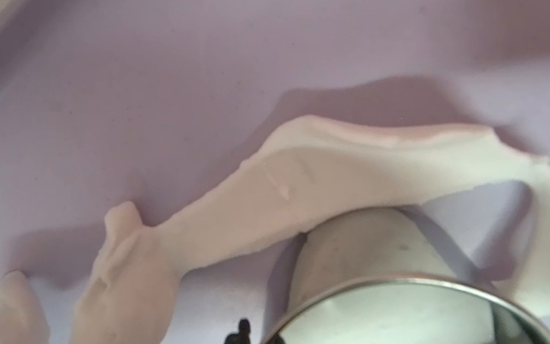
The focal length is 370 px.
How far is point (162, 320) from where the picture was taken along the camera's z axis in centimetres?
10.5

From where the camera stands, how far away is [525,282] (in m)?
0.11

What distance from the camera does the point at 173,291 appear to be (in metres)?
0.11

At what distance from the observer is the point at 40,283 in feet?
0.40

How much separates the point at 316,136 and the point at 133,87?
0.06m

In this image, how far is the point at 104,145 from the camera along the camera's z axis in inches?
4.30

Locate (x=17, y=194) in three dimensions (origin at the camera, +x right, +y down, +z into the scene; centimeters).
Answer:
(-8.4, 0.7, 11.4)

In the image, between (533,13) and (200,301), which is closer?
(533,13)

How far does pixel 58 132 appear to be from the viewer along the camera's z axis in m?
0.11

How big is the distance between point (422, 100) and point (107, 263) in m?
0.10

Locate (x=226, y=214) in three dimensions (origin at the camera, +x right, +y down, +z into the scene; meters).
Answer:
(-0.015, 0.011, 0.109)

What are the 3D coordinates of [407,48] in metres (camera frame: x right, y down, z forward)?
(0.035, -0.031, 0.100)

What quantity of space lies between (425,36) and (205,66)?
2.36 inches

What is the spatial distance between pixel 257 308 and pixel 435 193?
64 millimetres

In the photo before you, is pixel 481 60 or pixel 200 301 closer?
pixel 481 60

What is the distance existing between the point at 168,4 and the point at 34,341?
0.351 ft

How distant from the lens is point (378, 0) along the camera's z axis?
0.318 ft

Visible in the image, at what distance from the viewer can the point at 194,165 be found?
0.362ft

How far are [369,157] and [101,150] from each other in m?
0.08

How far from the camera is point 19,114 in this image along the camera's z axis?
0.11m
